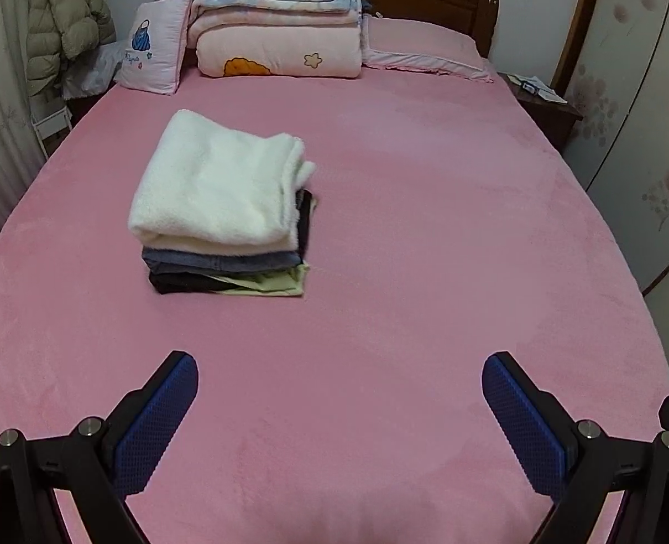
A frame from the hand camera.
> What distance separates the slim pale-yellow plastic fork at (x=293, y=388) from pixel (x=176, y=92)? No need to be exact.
Not in this picture.
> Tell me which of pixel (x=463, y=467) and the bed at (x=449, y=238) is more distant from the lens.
The bed at (x=449, y=238).
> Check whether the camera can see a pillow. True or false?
True.
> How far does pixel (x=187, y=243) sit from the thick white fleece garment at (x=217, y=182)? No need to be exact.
112 millimetres.
